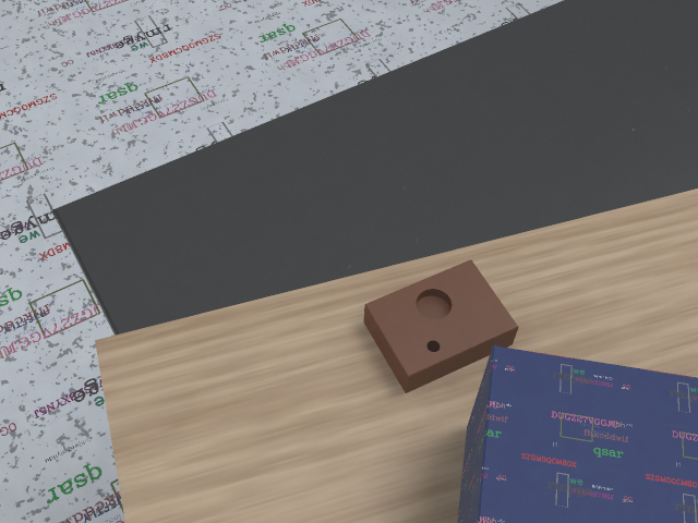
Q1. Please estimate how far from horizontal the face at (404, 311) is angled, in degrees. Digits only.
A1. 0

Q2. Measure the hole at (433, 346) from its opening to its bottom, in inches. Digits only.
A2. 0.4

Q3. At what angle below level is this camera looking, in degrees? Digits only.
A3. 56

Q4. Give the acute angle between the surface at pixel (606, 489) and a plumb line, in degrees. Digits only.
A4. 90

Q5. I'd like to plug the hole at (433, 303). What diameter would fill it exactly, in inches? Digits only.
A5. 0.8

